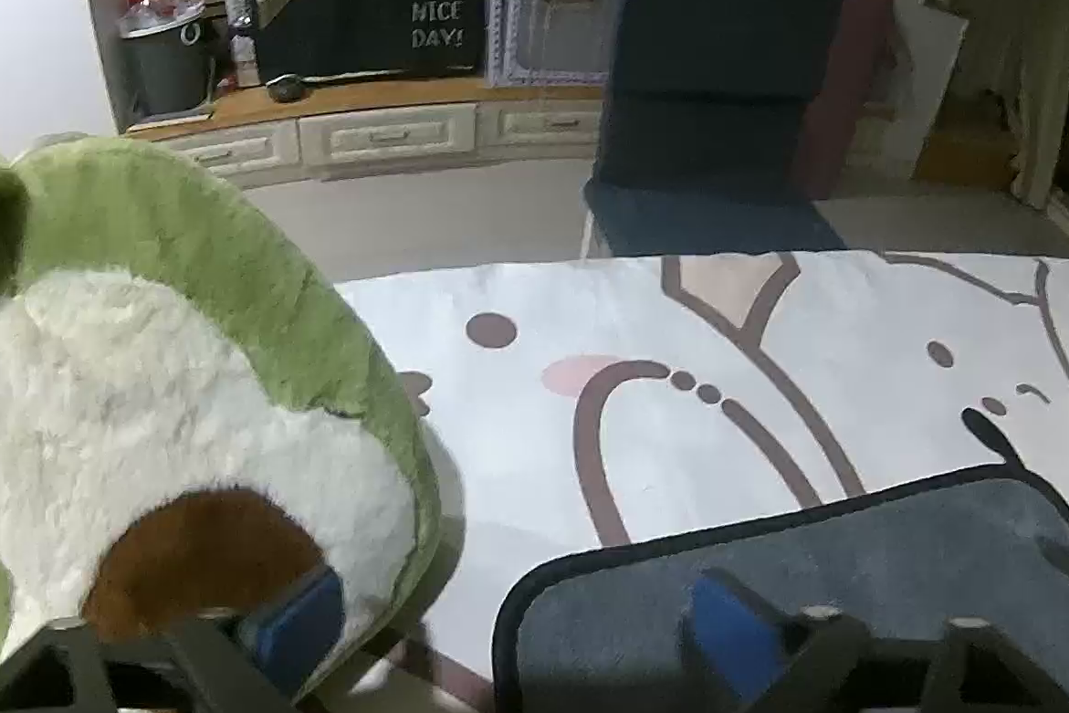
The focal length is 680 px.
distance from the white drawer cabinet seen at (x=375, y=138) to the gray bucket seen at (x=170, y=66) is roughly 23.8 inches
